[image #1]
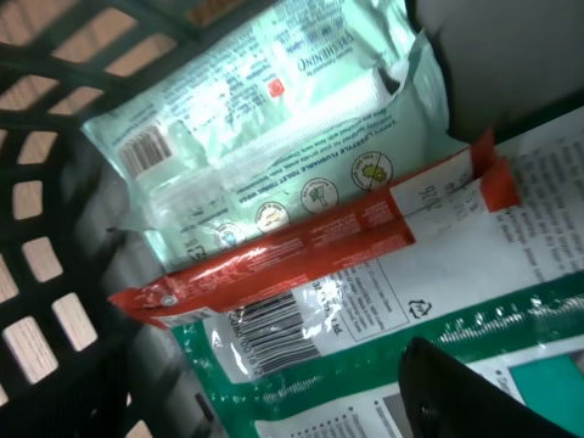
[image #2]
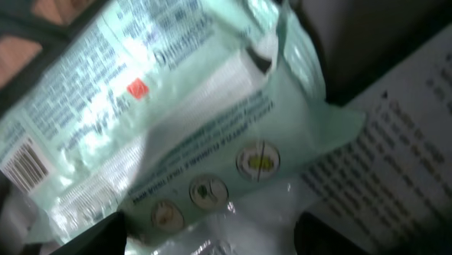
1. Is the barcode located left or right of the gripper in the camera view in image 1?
left
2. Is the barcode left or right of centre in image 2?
left
